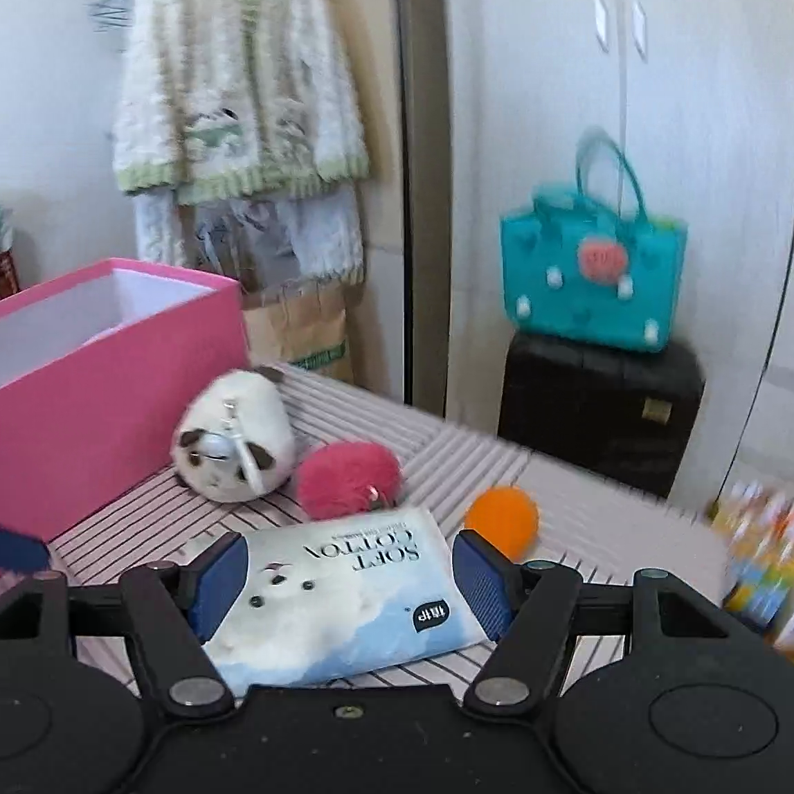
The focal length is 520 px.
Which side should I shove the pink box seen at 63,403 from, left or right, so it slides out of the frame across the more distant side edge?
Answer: left
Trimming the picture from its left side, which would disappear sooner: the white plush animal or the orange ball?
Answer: the white plush animal
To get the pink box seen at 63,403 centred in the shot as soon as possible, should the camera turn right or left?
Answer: left
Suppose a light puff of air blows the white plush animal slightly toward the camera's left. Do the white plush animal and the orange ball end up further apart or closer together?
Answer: further apart
